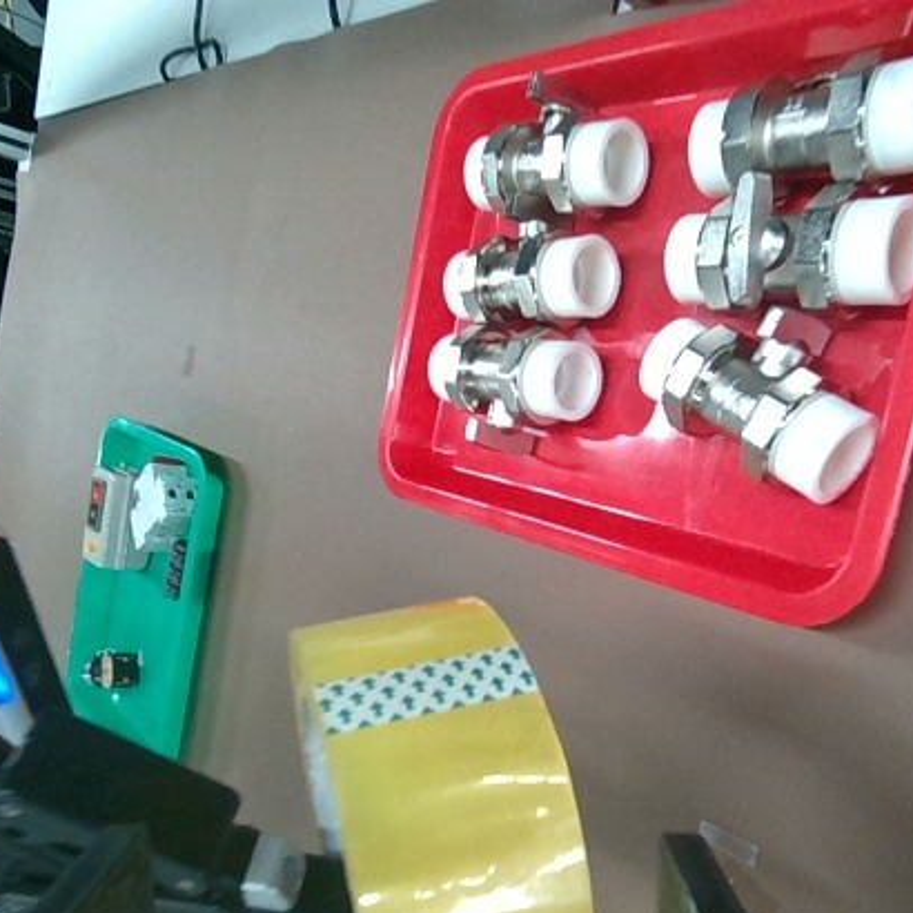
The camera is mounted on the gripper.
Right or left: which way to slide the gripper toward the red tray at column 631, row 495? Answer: Should be right.
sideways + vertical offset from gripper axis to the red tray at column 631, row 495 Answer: Move the gripper 4 in right and 2 in up.
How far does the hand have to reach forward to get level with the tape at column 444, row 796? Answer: 2 in from the fingertips.
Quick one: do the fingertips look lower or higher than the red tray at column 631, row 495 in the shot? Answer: The fingertips are lower in the shot.
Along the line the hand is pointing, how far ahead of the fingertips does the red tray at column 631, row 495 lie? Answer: 12 in more.
